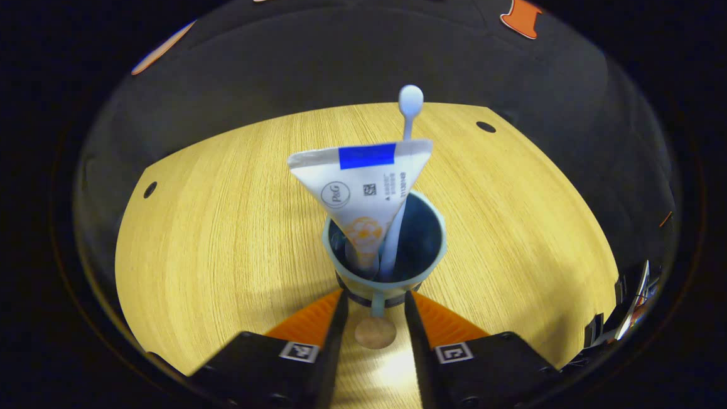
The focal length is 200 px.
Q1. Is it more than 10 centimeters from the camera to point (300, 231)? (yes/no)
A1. yes

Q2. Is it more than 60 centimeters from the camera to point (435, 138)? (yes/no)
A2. no

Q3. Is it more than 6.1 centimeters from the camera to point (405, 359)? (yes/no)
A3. yes

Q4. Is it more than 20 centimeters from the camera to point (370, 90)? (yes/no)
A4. yes

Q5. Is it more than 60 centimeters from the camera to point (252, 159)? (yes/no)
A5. no

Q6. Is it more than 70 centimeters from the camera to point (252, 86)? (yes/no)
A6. no

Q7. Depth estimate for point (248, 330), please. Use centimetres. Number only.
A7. 15.8

